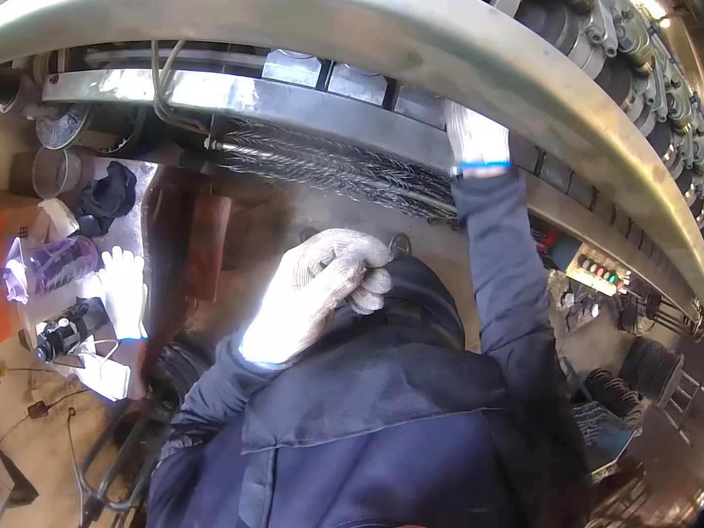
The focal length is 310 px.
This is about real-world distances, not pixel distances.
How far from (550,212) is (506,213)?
0.234m

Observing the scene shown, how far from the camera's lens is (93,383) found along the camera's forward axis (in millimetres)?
613

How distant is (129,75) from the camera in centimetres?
26.3

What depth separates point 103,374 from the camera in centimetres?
61.2

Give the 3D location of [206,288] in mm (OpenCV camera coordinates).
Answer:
(-482, 85, 931)

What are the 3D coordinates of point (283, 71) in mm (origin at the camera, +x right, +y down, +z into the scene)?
(-72, -223, 294)

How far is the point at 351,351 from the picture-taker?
0.308m

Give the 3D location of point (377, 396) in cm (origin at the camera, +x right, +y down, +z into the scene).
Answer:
(2.4, 11.3, 24.4)

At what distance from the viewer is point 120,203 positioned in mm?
527

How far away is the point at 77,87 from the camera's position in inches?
9.82

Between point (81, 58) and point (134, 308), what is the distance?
57.4cm

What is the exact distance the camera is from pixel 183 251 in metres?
0.973

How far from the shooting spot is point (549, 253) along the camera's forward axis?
71.3cm

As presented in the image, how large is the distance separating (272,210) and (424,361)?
45.56 inches

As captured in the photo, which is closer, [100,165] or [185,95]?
[185,95]

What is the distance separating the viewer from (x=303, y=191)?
4.281ft

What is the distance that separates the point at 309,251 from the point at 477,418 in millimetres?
198

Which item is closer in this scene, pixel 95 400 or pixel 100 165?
pixel 100 165

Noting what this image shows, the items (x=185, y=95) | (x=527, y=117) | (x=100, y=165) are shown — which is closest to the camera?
(x=527, y=117)

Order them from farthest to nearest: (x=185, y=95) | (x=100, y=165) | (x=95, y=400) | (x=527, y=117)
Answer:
(x=95, y=400) → (x=100, y=165) → (x=185, y=95) → (x=527, y=117)

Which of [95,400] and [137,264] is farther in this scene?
[95,400]

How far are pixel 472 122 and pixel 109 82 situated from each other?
1.491 ft

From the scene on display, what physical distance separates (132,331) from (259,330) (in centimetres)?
56.2
